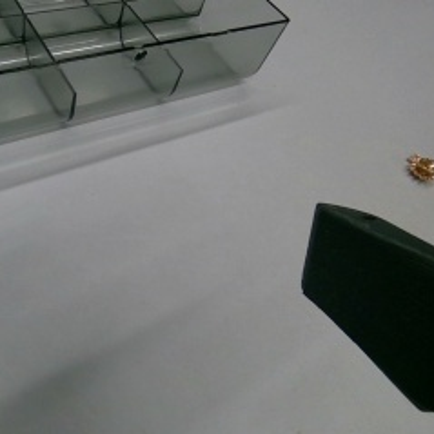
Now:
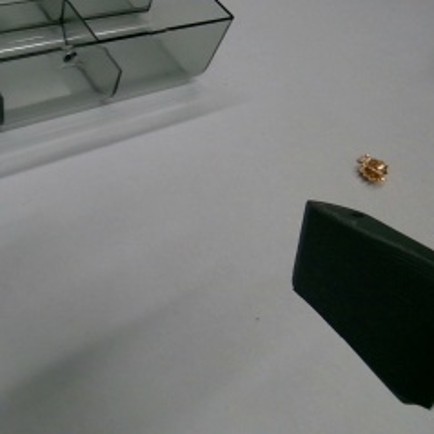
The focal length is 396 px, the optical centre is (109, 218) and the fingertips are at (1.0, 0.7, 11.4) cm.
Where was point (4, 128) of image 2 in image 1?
[69, 123]
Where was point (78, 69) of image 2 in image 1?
[136, 70]
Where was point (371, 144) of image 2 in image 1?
[418, 144]
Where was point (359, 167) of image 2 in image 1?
[409, 166]
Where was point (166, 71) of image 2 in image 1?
[217, 73]
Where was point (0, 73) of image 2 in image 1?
[71, 71]
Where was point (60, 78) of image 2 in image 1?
[119, 78]
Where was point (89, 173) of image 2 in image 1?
[149, 167]
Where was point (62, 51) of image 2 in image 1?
[132, 51]
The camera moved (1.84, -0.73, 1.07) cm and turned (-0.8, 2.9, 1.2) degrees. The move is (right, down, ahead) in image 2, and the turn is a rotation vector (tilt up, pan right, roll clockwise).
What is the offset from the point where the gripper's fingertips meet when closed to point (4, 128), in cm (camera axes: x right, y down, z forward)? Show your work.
In image 1: (69, 123)
Lens distortion: small
Without the rotation = (69, 123) rotated by (0.8, -2.9, -1.2) degrees = (46, 118)
Shift in x = 46 - 4 = 42 px
Pixels from centre = 46 - 109 = -63 px
Depth = (focal length * move right - pixels from centre * move ahead) / shift = (396 * 1.84 - (-63) * 1.07) / 42 = (728.64 - (-67.41)) / 42 = 796.05 / 42 = 19.0 cm
Right of the camera = (x - centre x) * depth / focal length = (4 - 109) * 19.0 / 396 = -5.0 cm
Down from the camera = (y - centre y) * depth / focal length = (128 - 218) * 19.0 / 396 = -4.3 cm
Offset = (right, down, depth) - fingertips = (-5.0, -4.3, 19.0) - (1.0, 0.7, 11.4) = (-6.0, -5.0, 7.6) cm
If I closed now, would that point be between the fingertips? no
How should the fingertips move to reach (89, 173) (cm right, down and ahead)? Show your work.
In image 1: (149, 167)
Lens distortion: small
Without the rotation = (149, 167) rotated by (0.8, -2.9, -1.2) degrees = (128, 161)
Shift in x = 128 - 89 = 39 px
Pixels from centre = 128 - 109 = 19 px
Depth = (focal length * move right - pixels from centre * move ahead) / shift = (396 * 1.84 - 19 * 1.07) / 39 = (728.64 - 20.33) / 39 = 708.31 / 39 = 18.2 cm
Right of the camera = (x - centre x) * depth / focal length = (89 - 109) * 18.2 / 396 = -0.9 cm
Down from the camera = (y - centre y) * depth / focal length = (173 - 218) * 18.2 / 396 = -2.1 cm
Offset = (right, down, depth) - fingertips = (-0.9, -2.1, 18.2) - (1.0, 0.7, 11.4) = (-1.9, -2.8, 6.8) cm
If I closed now, would that point be between the fingertips? no
